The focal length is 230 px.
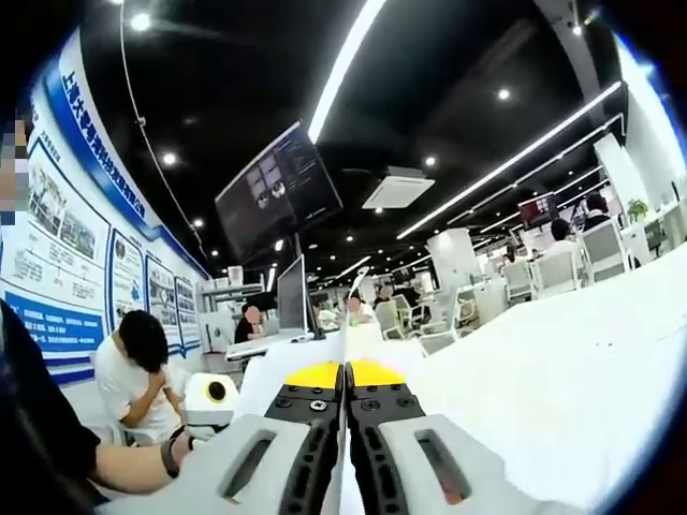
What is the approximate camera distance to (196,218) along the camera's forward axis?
10.737ft

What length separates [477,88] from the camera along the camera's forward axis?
5.772 feet

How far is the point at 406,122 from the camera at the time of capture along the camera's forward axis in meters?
2.373

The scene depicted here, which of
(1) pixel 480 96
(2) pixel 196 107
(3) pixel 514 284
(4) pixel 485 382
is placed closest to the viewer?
(4) pixel 485 382

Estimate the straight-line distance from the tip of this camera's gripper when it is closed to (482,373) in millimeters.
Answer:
382

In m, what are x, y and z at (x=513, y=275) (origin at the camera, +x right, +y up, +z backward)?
(2.620, -0.220, -2.775)

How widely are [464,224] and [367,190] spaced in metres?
3.068

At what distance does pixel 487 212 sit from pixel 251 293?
20.435 feet

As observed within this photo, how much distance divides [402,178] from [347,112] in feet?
4.225

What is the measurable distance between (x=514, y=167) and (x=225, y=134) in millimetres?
5114

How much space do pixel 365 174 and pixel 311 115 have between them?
1.680 meters

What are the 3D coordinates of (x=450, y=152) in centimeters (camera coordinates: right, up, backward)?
(169.1, 172.0, -301.9)

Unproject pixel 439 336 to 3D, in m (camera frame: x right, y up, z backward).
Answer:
(0.824, -0.650, -1.752)

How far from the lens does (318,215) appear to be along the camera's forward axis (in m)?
0.739

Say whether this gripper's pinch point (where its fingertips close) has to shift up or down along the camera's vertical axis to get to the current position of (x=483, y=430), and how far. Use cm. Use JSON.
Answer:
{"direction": "down", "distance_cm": 15.6}

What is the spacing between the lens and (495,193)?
4.378 metres

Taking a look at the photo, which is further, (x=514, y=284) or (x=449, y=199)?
(x=449, y=199)

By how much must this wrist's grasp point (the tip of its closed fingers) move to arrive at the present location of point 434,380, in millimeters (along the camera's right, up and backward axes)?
(183, -202, -283)

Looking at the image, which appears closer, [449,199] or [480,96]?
[480,96]

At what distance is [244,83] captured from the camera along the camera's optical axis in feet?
4.779

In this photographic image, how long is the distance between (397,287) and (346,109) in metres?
3.559

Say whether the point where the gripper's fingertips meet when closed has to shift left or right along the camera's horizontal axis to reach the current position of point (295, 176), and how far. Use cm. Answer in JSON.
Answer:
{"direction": "left", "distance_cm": 17.6}

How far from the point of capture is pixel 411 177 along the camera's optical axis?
3.065 metres

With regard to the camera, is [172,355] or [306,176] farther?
[172,355]

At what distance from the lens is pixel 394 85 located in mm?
1808

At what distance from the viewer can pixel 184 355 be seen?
2495 mm

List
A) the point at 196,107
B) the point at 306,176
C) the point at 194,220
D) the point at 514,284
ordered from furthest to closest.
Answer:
the point at 194,220 → the point at 514,284 → the point at 196,107 → the point at 306,176
